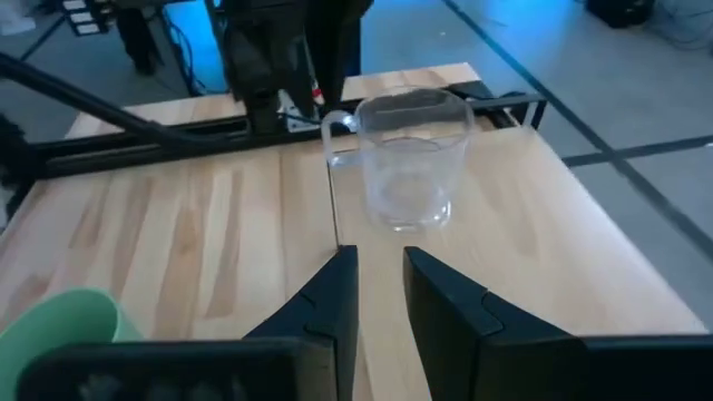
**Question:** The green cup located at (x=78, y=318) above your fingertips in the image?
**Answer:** No.

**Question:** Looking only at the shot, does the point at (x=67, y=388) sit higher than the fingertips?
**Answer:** No.

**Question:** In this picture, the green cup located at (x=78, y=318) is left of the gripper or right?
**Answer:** left

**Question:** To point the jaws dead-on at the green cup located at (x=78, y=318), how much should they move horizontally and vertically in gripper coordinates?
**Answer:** 0.230 m left, 0.133 m down.

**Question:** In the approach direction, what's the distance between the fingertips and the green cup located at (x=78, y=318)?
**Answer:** 0.137 m forward.

